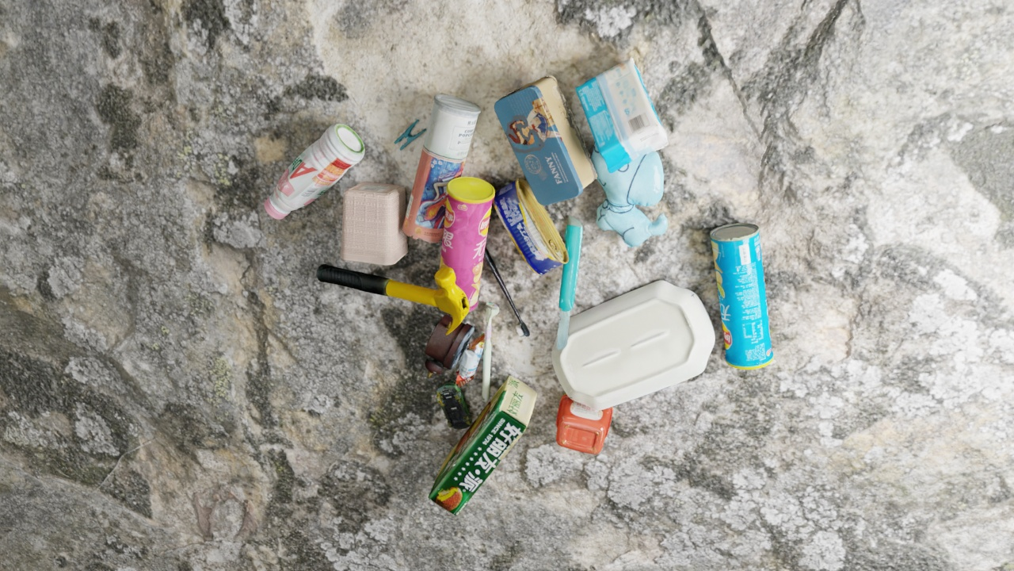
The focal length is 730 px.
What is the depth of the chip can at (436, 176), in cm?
110.4
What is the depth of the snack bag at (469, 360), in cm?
122.5
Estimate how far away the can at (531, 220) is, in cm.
110.5
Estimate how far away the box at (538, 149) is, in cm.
104.8
